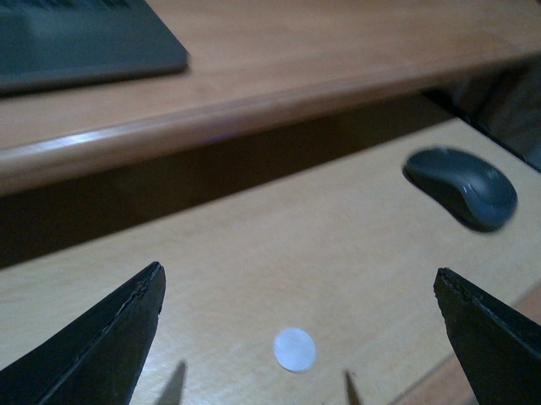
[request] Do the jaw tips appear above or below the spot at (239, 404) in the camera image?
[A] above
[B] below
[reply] [A]
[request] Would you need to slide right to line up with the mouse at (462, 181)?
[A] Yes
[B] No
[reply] [A]
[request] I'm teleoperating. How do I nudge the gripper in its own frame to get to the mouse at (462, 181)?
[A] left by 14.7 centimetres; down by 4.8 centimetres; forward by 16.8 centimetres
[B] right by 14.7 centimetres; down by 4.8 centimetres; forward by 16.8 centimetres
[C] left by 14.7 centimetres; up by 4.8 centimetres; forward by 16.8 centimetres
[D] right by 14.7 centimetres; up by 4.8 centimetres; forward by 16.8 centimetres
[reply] [B]
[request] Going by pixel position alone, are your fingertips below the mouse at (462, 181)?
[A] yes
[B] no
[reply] [A]
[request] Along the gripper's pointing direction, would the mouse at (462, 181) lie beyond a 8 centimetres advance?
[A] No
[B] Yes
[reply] [B]
